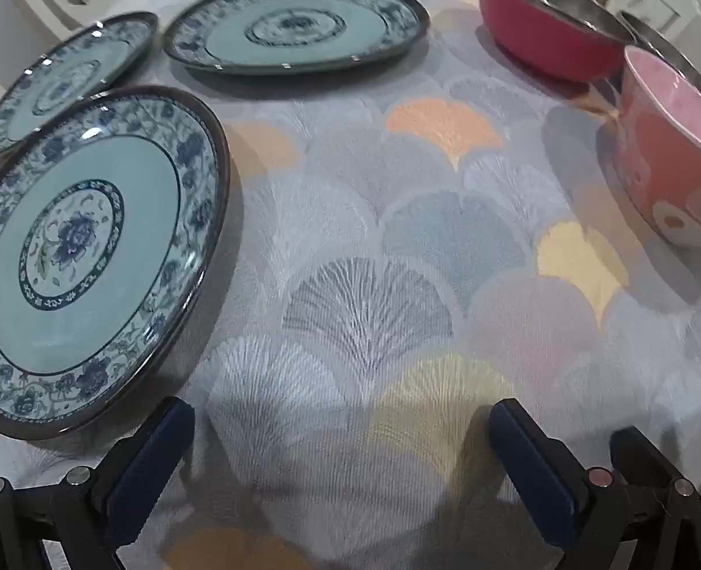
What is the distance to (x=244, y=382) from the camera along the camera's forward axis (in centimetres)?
9.6

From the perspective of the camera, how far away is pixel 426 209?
0.12 m

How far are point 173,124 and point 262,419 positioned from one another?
0.380ft

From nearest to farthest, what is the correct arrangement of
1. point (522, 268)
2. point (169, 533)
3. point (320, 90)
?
point (169, 533) → point (522, 268) → point (320, 90)

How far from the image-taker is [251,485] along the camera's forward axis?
3.37 inches

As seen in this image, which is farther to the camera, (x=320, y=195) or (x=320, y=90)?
(x=320, y=90)

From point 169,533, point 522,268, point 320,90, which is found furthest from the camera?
point 320,90

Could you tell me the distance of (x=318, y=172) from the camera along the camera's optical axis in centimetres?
12.3

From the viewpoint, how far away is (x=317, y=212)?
11.7 centimetres

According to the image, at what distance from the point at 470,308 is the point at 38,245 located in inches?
6.99

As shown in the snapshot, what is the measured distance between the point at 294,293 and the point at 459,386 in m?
0.06

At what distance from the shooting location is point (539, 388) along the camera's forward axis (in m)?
0.10

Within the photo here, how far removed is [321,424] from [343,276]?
45 mm

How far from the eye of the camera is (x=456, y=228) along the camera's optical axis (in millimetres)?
117

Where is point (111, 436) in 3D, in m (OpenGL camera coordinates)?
(-0.077, -0.048, -0.086)

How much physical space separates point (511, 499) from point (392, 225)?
0.10 meters

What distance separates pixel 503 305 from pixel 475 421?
39mm

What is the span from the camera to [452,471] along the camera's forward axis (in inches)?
3.52

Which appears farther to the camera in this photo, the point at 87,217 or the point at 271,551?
the point at 87,217

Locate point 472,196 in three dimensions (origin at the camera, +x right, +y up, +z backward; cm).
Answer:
(4.5, 3.3, -12.3)

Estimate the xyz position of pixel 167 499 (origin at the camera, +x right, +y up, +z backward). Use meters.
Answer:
(-0.055, -0.065, -0.081)

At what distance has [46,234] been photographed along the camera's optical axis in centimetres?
11.1

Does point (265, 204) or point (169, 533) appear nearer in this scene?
point (169, 533)
